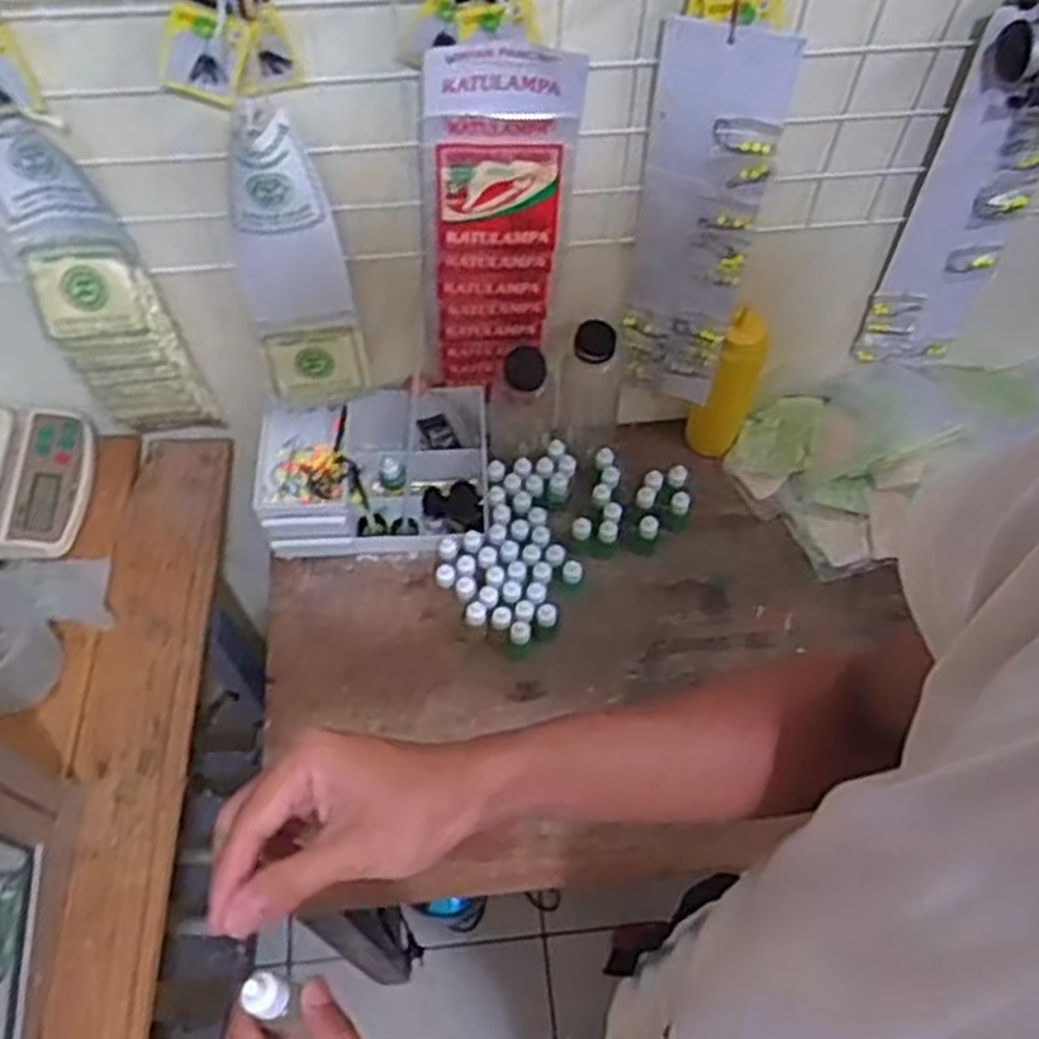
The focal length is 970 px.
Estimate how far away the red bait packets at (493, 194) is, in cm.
81.7
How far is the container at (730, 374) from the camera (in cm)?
100.8
